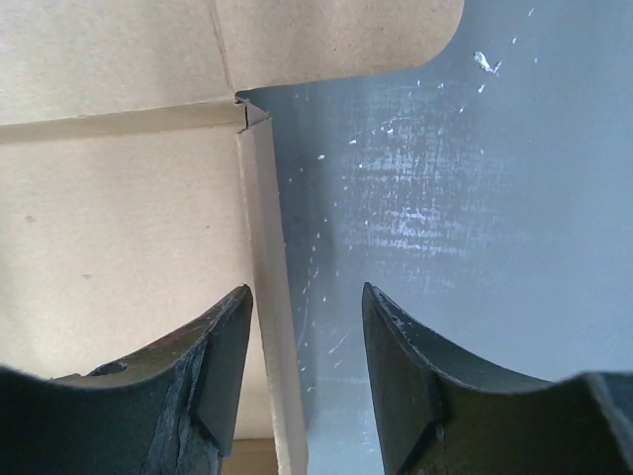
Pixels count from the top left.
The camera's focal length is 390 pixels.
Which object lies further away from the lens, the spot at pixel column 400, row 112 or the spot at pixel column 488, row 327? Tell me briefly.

The spot at pixel column 488, row 327, by depth.

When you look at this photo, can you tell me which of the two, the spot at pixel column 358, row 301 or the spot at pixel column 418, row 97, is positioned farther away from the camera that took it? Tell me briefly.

The spot at pixel column 358, row 301 is farther.

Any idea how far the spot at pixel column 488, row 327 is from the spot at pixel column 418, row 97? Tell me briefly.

~126 mm

